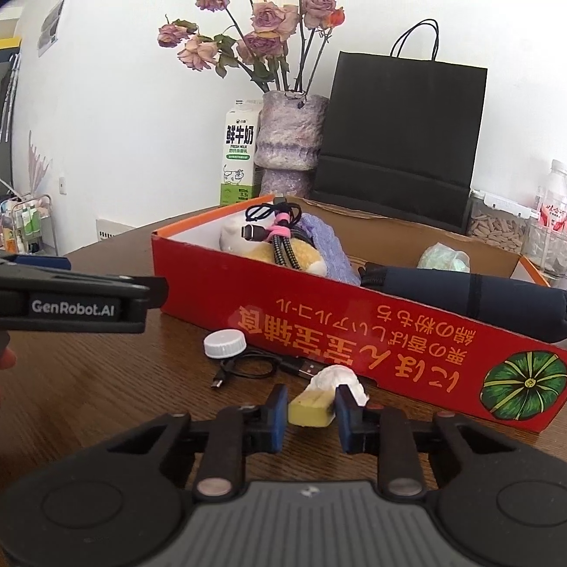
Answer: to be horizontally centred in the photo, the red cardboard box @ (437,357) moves left.
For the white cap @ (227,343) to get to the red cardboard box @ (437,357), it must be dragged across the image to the right.
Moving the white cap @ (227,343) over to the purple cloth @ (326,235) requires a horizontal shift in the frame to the right.
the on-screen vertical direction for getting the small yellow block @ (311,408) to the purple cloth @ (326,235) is up
